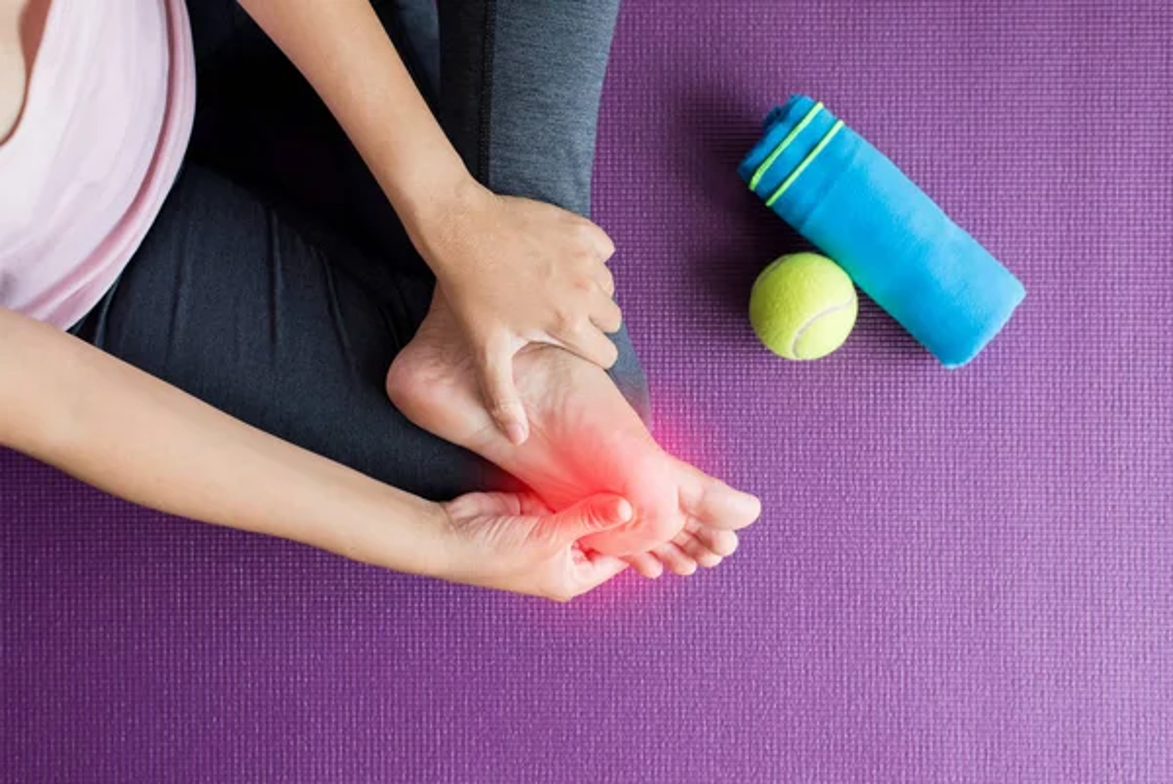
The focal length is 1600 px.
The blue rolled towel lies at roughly 98cm from the camera.
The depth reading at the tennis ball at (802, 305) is 98cm.
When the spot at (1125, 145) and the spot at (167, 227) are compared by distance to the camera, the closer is the spot at (167, 227).
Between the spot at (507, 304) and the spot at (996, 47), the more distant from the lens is the spot at (996, 47).
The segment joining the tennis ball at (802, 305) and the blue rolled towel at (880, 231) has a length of 7cm.
